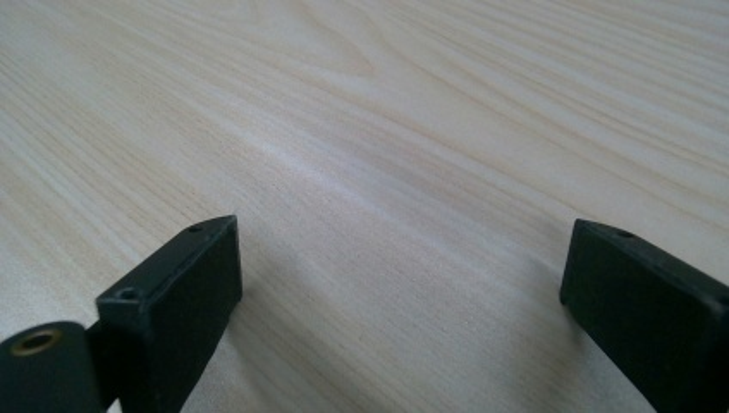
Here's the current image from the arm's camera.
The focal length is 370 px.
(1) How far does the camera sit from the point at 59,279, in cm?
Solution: 10.4 cm.
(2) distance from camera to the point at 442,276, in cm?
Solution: 10.4 cm.
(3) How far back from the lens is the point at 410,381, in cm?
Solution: 9.2 cm.
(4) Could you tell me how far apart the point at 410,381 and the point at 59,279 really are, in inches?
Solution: 4.0 in.
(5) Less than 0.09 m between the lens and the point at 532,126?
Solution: Nope.
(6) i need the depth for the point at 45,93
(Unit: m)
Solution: 0.137 m.
